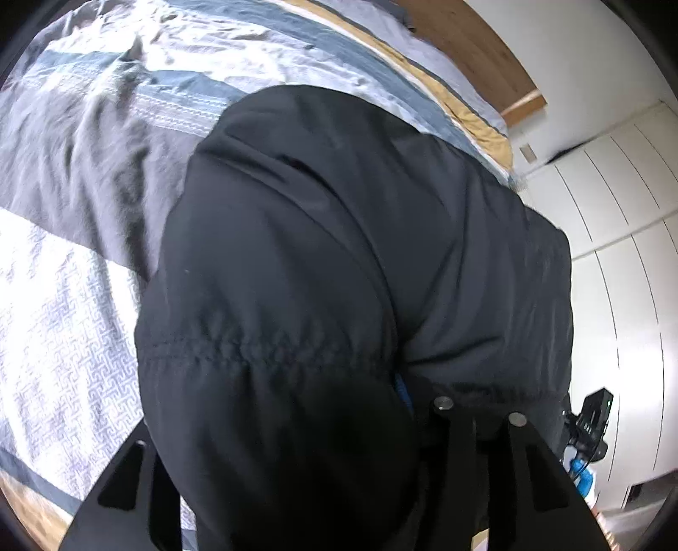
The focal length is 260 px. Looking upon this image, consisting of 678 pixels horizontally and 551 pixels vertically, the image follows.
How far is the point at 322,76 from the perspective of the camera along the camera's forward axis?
35.3 cm

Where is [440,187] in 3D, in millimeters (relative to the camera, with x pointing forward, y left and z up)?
(116, -52, 49)

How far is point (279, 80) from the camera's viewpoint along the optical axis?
285 millimetres

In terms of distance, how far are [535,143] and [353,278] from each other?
2035mm

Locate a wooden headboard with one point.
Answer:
[466, 43]

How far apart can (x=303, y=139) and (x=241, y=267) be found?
0.06 meters

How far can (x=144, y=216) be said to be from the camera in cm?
14.9

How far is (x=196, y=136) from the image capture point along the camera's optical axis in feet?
0.63

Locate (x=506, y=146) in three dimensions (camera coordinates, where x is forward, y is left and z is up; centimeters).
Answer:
(92.5, -81.9, 66.7)

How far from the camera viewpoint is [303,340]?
6.7cm

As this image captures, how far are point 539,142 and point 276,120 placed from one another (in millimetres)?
2038

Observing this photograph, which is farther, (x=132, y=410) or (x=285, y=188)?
(x=132, y=410)

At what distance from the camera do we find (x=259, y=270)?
71 millimetres

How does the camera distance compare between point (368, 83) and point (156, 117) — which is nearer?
point (156, 117)

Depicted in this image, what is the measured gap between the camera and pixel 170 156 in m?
0.17

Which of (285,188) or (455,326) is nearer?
(285,188)

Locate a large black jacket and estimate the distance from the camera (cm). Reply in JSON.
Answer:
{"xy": [318, 254], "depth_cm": 7.9}

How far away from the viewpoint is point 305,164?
8.8cm
